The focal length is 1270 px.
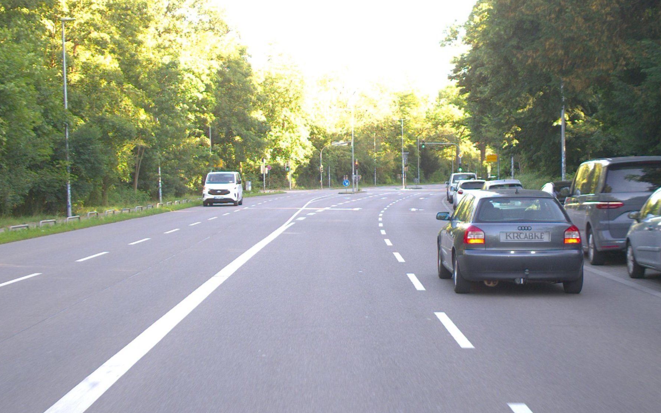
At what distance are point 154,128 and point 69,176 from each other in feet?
41.6

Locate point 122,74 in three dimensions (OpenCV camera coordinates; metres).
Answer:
(-9.66, -6.08, 59.03)

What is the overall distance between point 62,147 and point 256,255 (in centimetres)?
2780

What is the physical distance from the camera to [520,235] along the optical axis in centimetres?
1575

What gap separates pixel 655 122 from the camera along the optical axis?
33.3 meters

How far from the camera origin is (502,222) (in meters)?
16.5

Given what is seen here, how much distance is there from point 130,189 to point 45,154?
96.0 feet

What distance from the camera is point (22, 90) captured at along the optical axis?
42.3m

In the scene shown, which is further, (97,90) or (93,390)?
(97,90)

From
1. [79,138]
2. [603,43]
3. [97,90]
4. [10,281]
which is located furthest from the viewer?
[97,90]

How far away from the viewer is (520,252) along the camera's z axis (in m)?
15.7

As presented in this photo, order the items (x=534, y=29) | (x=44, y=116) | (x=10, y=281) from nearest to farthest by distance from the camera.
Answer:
1. (x=10, y=281)
2. (x=534, y=29)
3. (x=44, y=116)

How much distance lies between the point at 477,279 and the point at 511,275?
0.44 metres

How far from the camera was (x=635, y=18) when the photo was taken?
1476 inches

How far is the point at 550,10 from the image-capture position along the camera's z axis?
3445 centimetres

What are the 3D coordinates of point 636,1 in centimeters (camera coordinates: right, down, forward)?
(887, -591, 3683)

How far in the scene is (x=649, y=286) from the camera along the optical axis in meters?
18.4

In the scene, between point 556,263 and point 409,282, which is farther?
point 409,282

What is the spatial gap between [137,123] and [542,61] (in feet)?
87.9

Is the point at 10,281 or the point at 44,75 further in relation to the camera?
the point at 44,75

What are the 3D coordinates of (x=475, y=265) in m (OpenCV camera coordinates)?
(1.81, 0.74, 15.84)

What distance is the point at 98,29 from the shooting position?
60.9m

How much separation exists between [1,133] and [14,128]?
2391 mm
